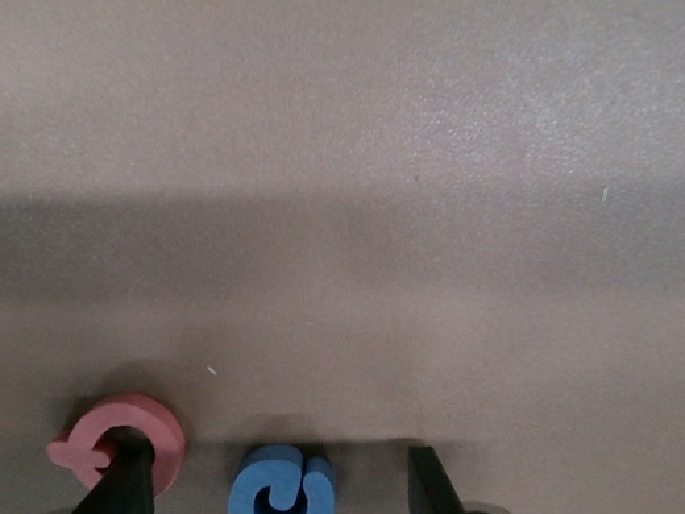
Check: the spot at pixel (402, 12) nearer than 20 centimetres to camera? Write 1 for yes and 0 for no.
1

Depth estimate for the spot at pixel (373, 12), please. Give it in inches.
about 5.3 inches

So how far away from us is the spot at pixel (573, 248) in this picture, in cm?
about 14.5 centimetres

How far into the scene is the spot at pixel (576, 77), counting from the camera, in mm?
about 139 millimetres

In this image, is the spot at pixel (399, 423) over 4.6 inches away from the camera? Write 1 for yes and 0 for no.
1

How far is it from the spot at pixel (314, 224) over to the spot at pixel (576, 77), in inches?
about 3.1 inches

